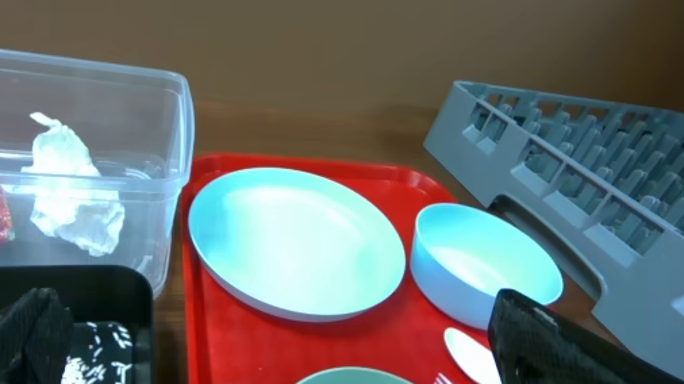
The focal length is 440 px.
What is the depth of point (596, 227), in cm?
40.6
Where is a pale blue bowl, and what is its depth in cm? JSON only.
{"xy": [476, 257], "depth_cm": 40.9}
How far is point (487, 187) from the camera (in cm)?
52.0
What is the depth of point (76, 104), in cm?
39.5
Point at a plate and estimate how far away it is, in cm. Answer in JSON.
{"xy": [299, 245], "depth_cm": 38.3}
